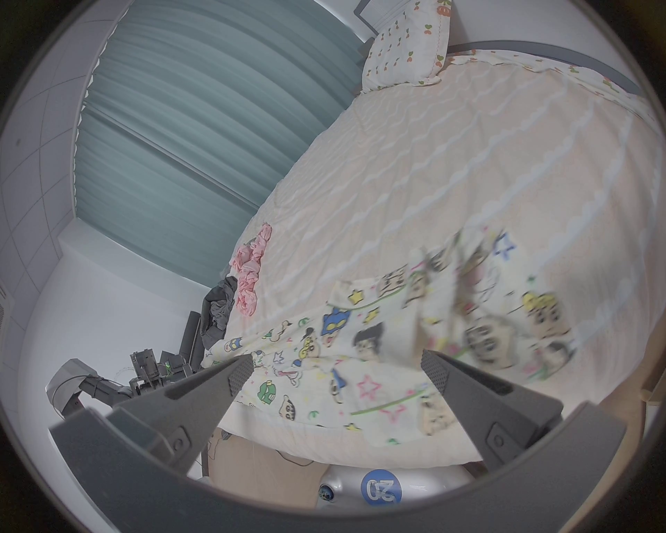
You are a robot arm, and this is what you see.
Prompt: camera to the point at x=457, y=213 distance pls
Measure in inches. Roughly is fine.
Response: Roughly 7 in from the viewpoint.

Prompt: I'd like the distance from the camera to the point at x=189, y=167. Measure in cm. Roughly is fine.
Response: That's 120 cm.

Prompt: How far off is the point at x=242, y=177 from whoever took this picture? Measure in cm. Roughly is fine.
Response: That's 140 cm.

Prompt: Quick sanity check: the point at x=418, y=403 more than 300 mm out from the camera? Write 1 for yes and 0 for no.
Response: 0

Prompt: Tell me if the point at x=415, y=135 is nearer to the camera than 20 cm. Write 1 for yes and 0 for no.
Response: 0

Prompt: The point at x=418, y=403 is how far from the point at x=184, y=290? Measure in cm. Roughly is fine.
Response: 288 cm or so.

